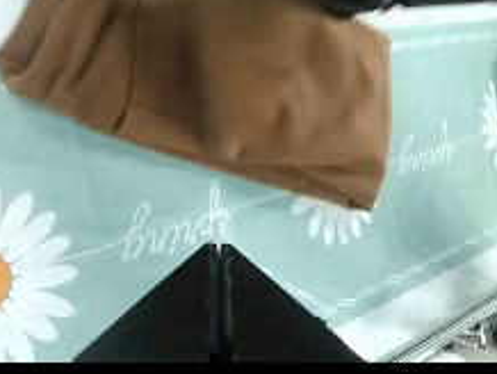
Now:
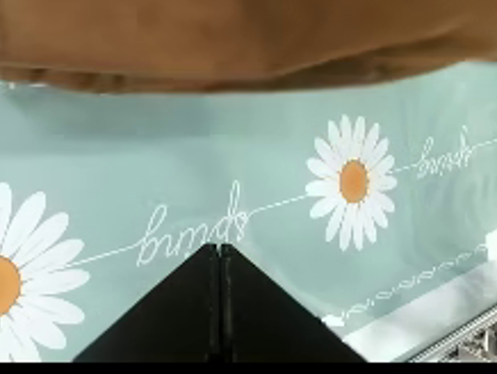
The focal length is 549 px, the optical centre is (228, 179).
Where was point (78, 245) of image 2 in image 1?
[65, 242]
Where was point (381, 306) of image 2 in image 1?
[371, 300]
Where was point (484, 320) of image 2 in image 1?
[480, 313]
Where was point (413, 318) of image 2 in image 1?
[405, 311]
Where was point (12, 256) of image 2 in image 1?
[3, 253]
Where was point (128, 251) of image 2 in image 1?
[114, 248]
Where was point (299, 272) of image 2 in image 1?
[285, 266]
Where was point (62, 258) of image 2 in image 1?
[50, 255]
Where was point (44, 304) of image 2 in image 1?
[34, 298]
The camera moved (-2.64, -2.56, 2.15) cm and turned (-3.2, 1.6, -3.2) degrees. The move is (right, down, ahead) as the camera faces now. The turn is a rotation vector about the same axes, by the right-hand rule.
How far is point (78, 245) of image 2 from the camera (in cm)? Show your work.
In image 1: (65, 242)
Lens distortion: small
With the camera's turn undone = (65, 242) rotated by (3.2, -1.6, 3.2) degrees = (47, 202)
Parallax in y = 202 − 245 = -43 px
Pixels from centre = 202 − 179 = 23 px
Depth = (focal length × move down − pixels from centre × move ahead) ÷ parallax = (549 × (-2.56) − 23 × 2.15) ÷ (-43) = (-1405.44 − 49.45) ÷ (-43) = -1454.89 ÷ (-43) = 33.8 cm
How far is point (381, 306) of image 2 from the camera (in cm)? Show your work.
In image 1: (371, 300)
Lens distortion: small
With the camera's turn undone = (371, 300) rotated by (3.2, -1.6, 3.2) degrees = (347, 275)
Parallax in x = 347 − 381 = -34 px
Pixels from centre = 347 − 228 = 119 px
Depth = (focal length × move right − pixels from centre × move ahead) ÷ parallax = (549 × (-2.64) − 119 × 2.15) ÷ (-34) = (-1449.36 − 255.85) ÷ (-34) = -1705.21 ÷ (-34) = 50.2 cm
